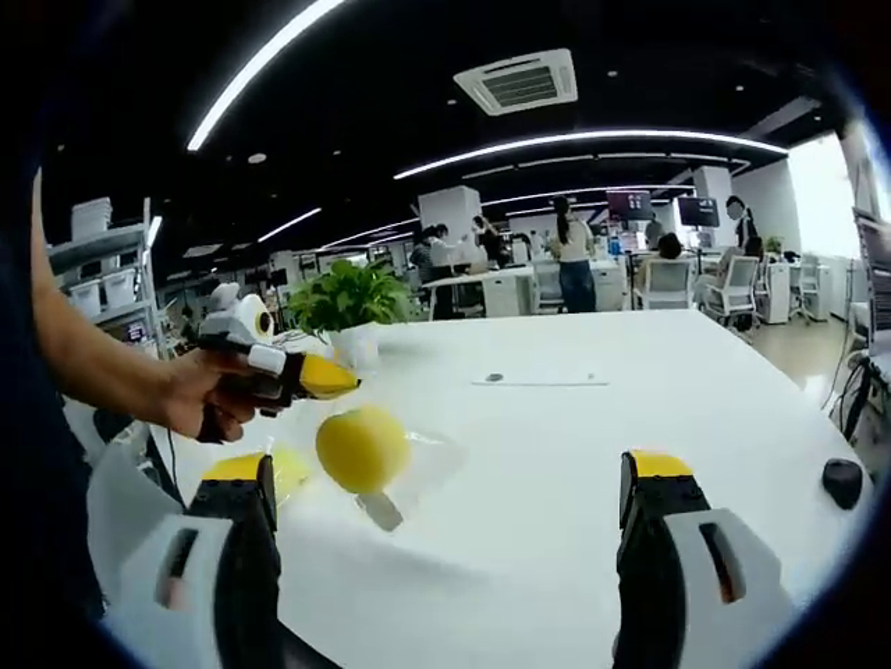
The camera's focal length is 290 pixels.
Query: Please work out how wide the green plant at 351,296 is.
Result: 19.7 cm
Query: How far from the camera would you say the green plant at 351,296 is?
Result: 80.0 cm
